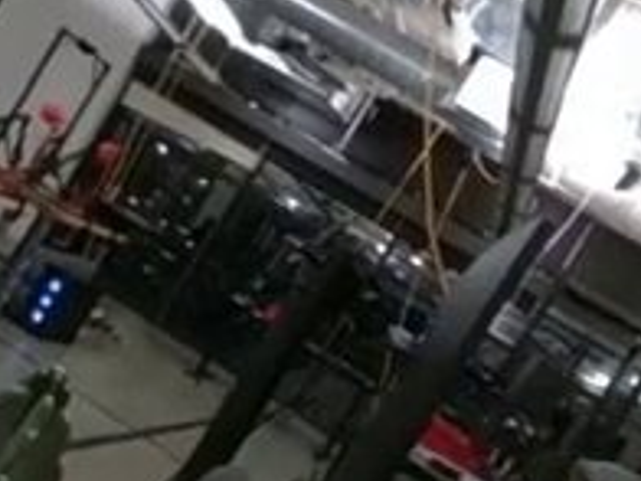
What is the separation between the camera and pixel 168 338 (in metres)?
5.727

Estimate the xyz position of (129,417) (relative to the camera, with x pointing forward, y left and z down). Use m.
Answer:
(5.344, 0.976, 0.903)

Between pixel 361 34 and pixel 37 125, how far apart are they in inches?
69.98

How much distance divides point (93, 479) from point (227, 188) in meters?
1.875

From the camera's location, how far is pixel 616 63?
14.717 feet

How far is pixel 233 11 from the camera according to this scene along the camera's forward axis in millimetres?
5815

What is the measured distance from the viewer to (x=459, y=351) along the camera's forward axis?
1285 millimetres

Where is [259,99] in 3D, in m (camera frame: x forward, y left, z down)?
(5.794, 0.329, -0.752)

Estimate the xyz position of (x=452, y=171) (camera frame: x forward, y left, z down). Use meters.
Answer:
(5.595, -0.691, -0.352)

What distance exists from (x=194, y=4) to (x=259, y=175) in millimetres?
980

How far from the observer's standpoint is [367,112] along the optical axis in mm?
5695

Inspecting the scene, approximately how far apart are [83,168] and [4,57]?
0.701m

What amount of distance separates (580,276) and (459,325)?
425.7 centimetres

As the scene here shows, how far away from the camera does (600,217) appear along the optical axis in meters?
5.439

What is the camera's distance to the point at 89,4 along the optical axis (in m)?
5.758

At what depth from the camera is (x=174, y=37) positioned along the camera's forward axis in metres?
5.846

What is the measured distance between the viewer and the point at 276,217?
5780 millimetres

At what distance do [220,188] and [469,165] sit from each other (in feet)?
4.395
